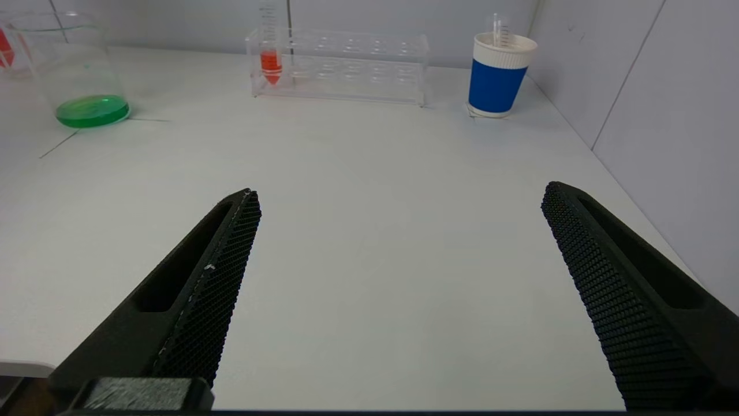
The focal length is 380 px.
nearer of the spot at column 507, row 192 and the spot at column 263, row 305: The spot at column 263, row 305
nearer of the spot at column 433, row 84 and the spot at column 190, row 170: The spot at column 190, row 170
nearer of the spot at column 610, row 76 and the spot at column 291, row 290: The spot at column 291, row 290
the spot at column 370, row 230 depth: 12in
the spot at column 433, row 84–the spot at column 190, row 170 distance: 15in
